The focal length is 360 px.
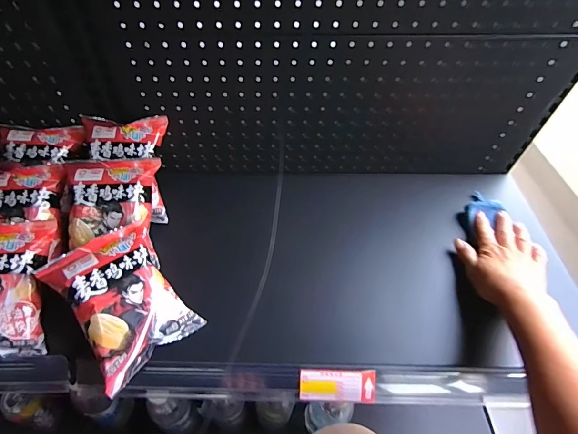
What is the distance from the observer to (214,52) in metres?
0.48

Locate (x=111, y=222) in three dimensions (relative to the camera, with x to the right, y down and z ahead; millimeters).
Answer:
(-252, 7, 484)

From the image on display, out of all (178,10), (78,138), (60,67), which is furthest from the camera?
(78,138)

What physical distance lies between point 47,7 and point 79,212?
26.7 centimetres

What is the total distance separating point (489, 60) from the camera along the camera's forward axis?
52.3 cm

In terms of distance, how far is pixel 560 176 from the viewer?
4.382ft

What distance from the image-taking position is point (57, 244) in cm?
49.7

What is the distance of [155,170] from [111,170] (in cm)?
6.1

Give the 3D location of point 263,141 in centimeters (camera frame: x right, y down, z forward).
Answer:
(-4.6, -12.9, 61.1)

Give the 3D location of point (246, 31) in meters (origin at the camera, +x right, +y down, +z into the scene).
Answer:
(-0.057, -0.243, 0.466)

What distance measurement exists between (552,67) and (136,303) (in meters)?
0.65

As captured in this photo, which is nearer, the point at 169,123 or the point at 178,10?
the point at 178,10

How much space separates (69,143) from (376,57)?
48.9cm

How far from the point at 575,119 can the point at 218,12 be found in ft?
4.55

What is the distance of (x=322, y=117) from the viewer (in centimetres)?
57.8

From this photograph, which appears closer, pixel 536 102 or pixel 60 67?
pixel 60 67

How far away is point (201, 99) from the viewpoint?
1.772 ft

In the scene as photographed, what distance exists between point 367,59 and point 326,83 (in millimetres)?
63

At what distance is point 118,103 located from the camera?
21.32 inches

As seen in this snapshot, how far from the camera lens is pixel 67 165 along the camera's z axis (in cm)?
49.9

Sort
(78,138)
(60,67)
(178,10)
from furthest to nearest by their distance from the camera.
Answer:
(78,138), (60,67), (178,10)

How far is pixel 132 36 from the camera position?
460mm

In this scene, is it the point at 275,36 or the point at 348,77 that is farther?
the point at 348,77
